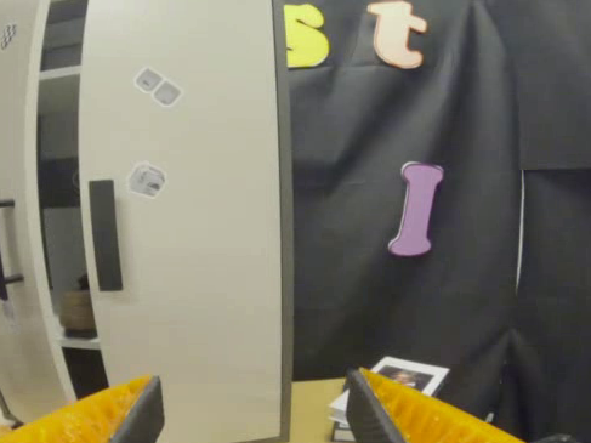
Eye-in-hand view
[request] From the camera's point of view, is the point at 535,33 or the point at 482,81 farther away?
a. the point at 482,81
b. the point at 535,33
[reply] a
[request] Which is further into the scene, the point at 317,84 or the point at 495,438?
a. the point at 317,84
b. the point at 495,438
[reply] a
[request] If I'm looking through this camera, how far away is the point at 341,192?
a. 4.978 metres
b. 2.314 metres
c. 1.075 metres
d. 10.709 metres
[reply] c
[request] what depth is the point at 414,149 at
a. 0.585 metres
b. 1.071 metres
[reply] b
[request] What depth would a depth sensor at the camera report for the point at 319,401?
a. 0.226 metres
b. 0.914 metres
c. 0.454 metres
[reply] b
